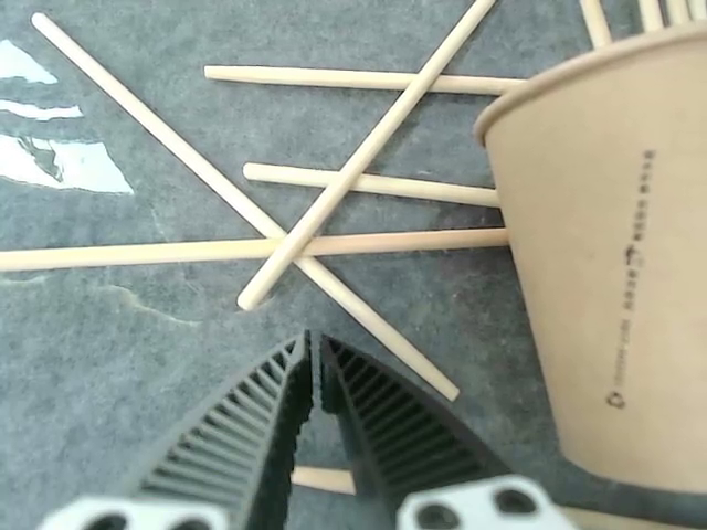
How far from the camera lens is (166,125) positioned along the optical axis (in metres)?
0.169

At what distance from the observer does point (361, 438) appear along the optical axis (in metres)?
0.087

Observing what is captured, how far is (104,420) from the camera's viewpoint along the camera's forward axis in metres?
0.147

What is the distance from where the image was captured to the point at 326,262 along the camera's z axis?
160mm

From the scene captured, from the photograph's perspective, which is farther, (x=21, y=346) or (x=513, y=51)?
(x=513, y=51)

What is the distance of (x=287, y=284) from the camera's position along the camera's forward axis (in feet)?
0.518

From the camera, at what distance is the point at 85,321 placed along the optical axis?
0.155 metres

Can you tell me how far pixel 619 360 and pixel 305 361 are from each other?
6.5 centimetres

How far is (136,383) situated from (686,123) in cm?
14.9

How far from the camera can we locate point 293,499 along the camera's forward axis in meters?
0.140

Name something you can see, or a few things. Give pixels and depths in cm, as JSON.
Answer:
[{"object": "cup", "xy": [609, 276], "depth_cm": 9.4}]

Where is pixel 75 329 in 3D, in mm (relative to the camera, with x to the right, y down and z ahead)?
(-85, 20, 154)

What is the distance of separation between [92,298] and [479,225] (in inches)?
4.93

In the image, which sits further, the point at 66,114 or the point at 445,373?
the point at 66,114

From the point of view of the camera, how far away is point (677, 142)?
8.3 centimetres

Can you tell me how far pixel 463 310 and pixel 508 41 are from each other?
0.101 meters

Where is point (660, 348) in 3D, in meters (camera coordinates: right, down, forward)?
(0.055, 0.015, 0.090)
